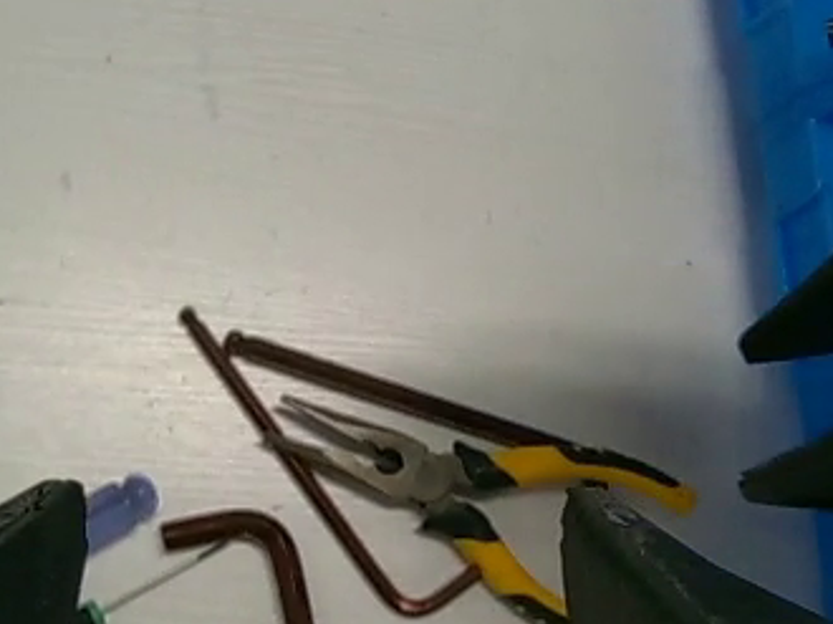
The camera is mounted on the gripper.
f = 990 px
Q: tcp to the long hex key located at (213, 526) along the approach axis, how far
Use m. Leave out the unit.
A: 0.105
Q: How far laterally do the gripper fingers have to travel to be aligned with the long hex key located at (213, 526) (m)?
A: left: 0.045
